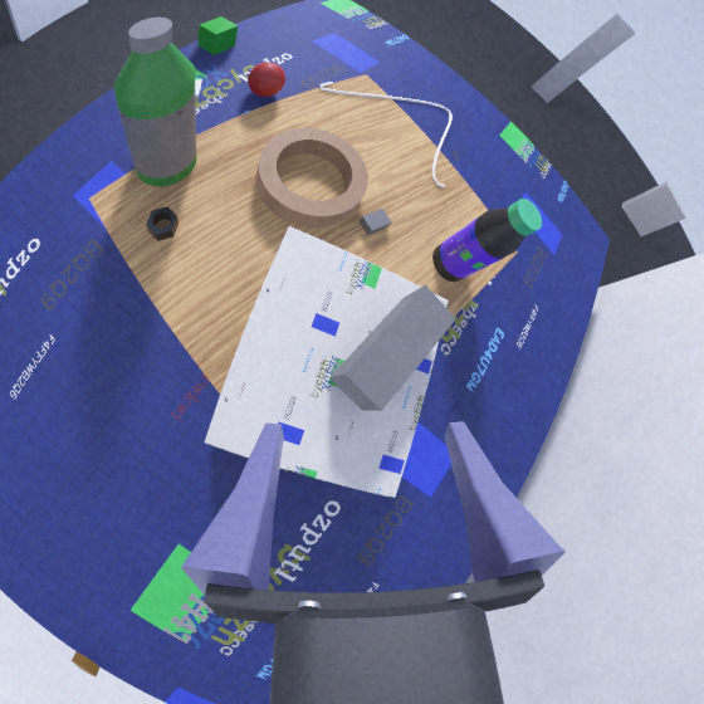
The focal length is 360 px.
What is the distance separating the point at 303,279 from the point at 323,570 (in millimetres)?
255

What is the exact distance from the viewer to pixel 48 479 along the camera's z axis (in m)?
0.217

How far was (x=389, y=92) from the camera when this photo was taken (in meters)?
0.396

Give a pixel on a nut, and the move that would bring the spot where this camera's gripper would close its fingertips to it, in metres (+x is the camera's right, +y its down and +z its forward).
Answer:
(160, 216), offset (-0.178, -0.152, 0.143)

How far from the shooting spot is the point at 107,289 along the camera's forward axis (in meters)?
0.258

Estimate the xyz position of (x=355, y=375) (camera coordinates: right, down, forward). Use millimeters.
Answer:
(2, 13, 194)

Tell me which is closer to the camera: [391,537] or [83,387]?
[83,387]

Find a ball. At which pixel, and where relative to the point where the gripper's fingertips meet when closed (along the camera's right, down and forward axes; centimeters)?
(265, 79), offset (-9.7, -32.1, 16.7)

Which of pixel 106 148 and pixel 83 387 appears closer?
pixel 83 387

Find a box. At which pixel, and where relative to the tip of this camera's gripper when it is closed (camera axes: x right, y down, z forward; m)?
(301, 360), offset (-0.036, -0.025, 0.084)

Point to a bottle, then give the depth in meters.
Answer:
[485, 240], 0.292 meters

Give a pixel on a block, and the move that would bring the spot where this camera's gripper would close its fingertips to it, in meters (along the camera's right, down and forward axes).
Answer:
(394,350), offset (0.019, -0.031, 0.072)

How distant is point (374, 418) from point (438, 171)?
0.328m

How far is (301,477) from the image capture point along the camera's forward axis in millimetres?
294

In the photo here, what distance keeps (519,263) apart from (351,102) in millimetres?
297

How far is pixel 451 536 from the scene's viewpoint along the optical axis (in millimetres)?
335

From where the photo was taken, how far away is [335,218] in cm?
32.1

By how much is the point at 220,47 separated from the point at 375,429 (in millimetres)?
476

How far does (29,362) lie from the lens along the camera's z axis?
0.224 meters

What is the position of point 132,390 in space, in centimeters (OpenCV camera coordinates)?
(-18.1, 3.2, 25.7)

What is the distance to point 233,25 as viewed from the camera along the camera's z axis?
29.5 centimetres
